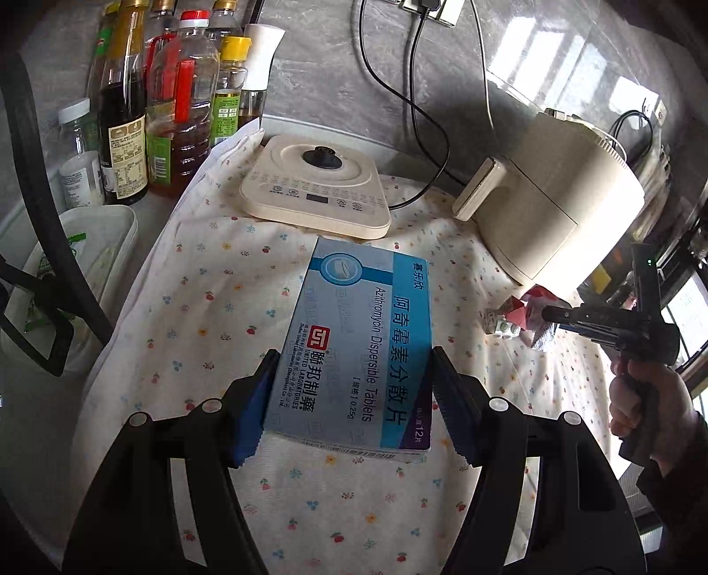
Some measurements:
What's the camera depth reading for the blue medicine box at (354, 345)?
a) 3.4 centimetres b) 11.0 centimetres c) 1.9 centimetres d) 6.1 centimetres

b

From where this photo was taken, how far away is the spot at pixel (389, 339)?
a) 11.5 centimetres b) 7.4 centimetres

a

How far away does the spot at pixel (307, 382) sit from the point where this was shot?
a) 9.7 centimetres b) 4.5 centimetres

a

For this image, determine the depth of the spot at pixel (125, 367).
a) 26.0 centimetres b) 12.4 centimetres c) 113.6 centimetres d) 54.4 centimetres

b

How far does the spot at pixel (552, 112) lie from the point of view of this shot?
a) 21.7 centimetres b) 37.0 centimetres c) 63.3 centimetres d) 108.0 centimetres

a

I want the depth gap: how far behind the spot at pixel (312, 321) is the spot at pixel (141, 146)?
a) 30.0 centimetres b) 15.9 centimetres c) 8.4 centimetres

c

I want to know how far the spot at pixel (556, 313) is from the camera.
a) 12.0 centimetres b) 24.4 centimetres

b

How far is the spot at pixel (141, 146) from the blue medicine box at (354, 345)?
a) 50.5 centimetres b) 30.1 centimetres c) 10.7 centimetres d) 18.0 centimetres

b

